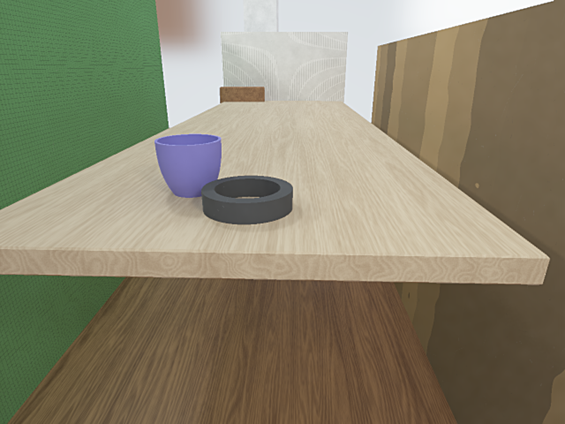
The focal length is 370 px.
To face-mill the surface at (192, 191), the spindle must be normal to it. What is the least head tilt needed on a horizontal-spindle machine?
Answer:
approximately 26 deg
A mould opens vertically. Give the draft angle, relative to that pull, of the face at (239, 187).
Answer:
approximately 0 deg
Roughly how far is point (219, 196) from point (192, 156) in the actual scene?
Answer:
approximately 7.1 cm
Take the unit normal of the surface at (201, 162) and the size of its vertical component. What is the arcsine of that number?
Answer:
approximately 5 deg
